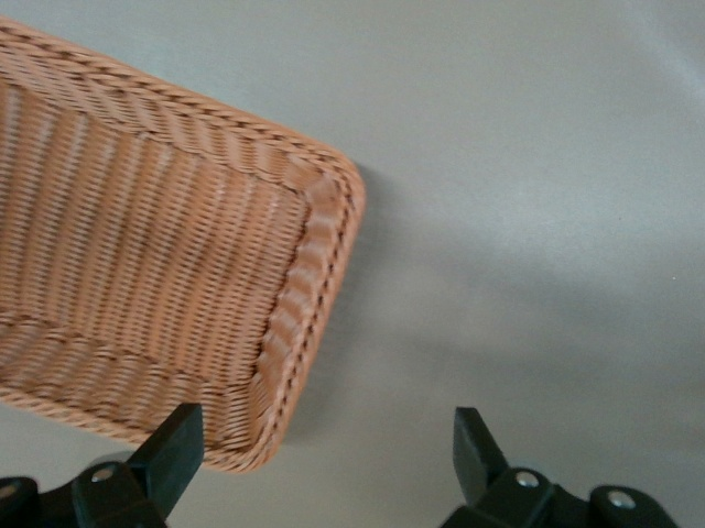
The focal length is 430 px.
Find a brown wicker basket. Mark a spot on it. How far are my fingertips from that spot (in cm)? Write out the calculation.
Where the fingertips would meet: pixel (329, 429), depth: about 16.4 cm
Brown wicker basket: pixel (177, 228), depth: about 33.2 cm
Forward = object depth - fingertip depth = 33.2 - 16.4 = 16.8 cm
Right of the fingertips: about -12.8 cm
Down from the fingertips: about -9.4 cm
Total distance = sqrt(forward^2 + right^2 + down^2) = sqrt(16.8^2 + (-12.8)^2 + (-9.4)^2) = 23.1 cm
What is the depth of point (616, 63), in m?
0.323
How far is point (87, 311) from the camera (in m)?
0.343
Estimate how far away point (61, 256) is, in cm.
33.4
